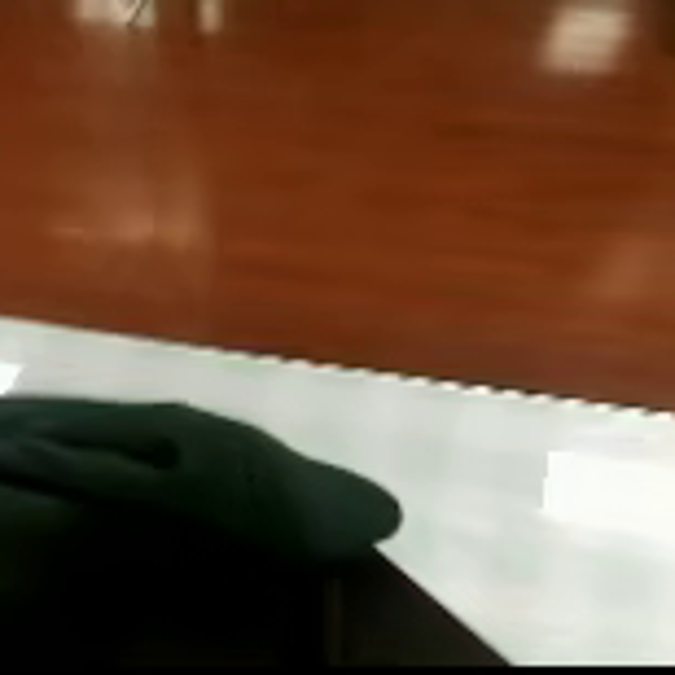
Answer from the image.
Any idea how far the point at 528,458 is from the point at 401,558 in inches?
5 in

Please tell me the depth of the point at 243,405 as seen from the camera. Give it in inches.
30 in

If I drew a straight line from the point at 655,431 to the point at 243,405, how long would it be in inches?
12 in

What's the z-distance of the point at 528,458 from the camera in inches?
29 in

